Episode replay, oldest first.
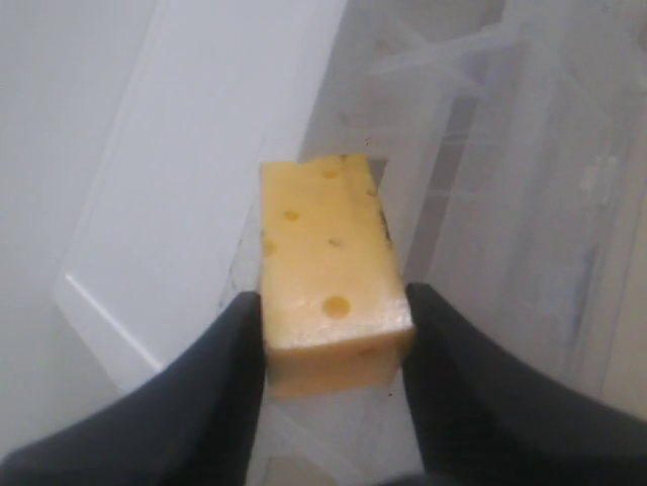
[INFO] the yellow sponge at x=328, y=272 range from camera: 11.1 centimeters
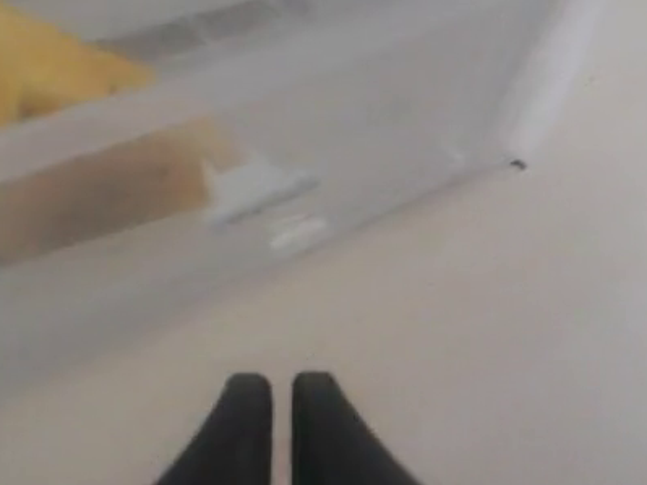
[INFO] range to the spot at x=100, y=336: 33.8 centimeters
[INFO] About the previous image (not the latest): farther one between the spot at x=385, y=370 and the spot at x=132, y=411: The spot at x=385, y=370
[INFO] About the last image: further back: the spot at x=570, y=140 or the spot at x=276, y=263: The spot at x=570, y=140
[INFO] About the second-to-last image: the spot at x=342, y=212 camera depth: 12.5 centimeters
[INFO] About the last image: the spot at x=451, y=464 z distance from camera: 33.0 centimeters
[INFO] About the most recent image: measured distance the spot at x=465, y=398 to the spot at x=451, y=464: 3.3 centimeters
